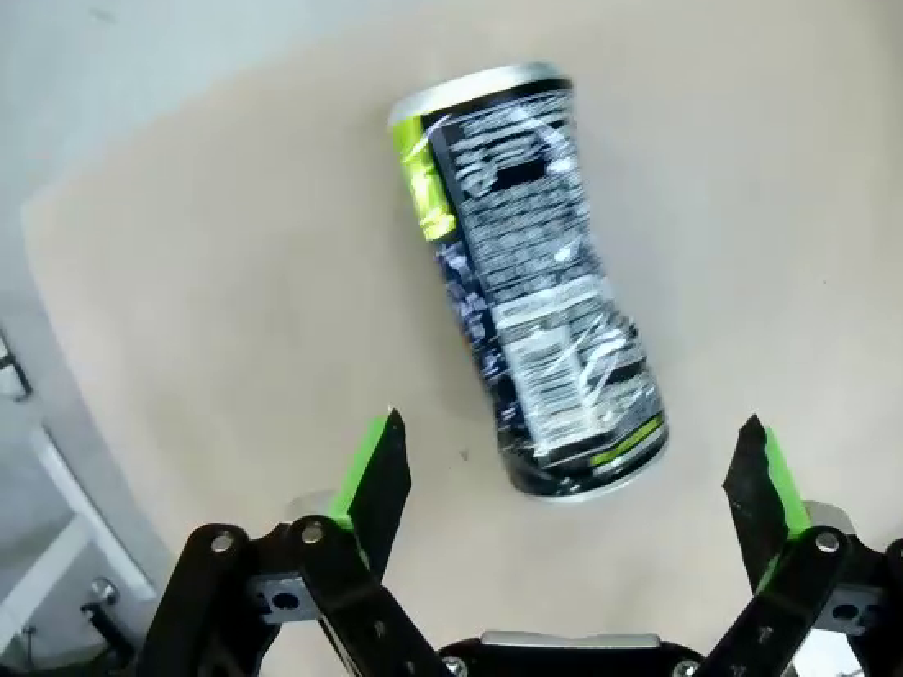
Q: the depth at the dented silver-grey drink can? In centimetres, please. Roughly is fine.
A: around 15 centimeters
Q: Could a parallel gripper set to 6.9 centimeters close around the dented silver-grey drink can? Return a boolean.
A: true
Q: Any idea how far the dented silver-grey drink can near x=530, y=284 is from the tan table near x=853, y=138? In centimetres, please. Roughly is fine.
A: around 14 centimeters
Q: How far off is the tan table from whoever took this picture? In centimetres, please. Roughly is fine.
A: around 20 centimeters
